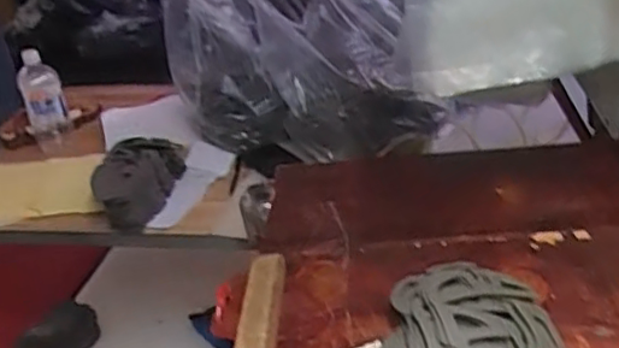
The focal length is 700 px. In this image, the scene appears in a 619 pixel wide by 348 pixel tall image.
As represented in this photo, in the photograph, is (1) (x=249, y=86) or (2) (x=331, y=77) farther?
(1) (x=249, y=86)

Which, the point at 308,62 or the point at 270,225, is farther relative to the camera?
the point at 308,62

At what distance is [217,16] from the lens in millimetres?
1257

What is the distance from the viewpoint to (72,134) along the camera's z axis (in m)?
1.471

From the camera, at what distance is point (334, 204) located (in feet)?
2.779

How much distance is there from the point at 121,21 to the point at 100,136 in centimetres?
140.4

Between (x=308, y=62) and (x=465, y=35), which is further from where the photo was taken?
(x=308, y=62)

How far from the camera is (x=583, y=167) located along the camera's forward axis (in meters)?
0.845

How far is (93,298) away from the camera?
5.351ft

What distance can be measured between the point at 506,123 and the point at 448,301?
0.722 metres

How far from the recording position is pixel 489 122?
1273mm

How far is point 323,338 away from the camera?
2.163 ft

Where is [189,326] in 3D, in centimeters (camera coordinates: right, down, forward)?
(-26.3, 33.5, 155.4)

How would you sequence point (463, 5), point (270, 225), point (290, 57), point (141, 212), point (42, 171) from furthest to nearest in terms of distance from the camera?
point (42, 171)
point (290, 57)
point (141, 212)
point (270, 225)
point (463, 5)

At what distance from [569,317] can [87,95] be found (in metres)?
1.282

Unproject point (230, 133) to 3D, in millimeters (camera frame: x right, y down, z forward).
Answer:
(-151, -78, 1336)

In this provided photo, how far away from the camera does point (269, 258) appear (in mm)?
733

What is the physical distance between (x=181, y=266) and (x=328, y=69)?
2.021 feet

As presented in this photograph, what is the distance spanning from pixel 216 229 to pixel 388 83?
382mm

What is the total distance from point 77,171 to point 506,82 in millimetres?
975

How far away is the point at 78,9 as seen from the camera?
2627 millimetres

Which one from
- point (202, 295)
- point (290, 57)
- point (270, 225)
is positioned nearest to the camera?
point (270, 225)

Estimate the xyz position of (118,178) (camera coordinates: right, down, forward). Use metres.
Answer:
(-0.321, 0.008, 1.180)
